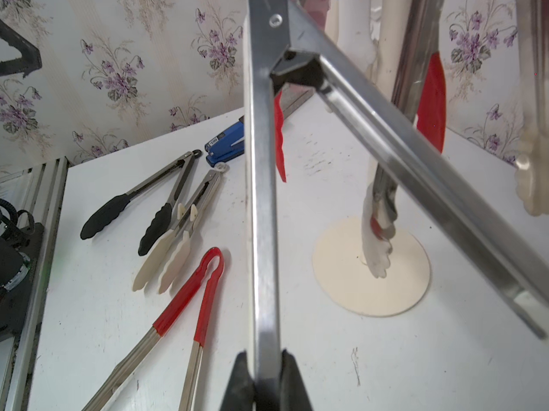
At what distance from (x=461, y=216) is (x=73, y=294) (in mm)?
466

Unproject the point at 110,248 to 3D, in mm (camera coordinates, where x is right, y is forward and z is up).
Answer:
(-255, 444, -63)

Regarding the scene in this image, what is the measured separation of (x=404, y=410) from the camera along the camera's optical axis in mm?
270

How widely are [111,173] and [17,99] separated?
0.23m

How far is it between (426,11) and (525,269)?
0.12 metres

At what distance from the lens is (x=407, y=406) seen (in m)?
0.27

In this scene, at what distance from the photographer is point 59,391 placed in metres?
0.31

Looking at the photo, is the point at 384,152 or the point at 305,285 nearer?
the point at 384,152

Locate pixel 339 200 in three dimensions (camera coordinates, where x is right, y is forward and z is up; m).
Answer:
(0.100, 0.457, 0.007)

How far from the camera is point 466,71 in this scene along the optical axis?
0.52 m

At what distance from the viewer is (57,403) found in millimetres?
305

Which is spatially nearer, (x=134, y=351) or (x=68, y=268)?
(x=134, y=351)

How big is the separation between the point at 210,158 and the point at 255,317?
0.50 metres

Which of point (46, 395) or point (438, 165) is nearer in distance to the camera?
point (438, 165)

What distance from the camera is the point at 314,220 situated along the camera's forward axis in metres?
0.44

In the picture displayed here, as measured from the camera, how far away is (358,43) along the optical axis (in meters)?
0.20

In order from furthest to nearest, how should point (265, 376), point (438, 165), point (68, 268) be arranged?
point (68, 268) > point (438, 165) > point (265, 376)

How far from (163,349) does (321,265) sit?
211 millimetres

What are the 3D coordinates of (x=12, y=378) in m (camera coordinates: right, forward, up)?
(-0.303, 0.327, -0.187)

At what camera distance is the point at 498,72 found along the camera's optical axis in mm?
474

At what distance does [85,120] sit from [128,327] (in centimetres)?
48.1

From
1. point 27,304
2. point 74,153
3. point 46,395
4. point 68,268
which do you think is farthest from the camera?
point 74,153

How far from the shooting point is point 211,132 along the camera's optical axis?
640mm
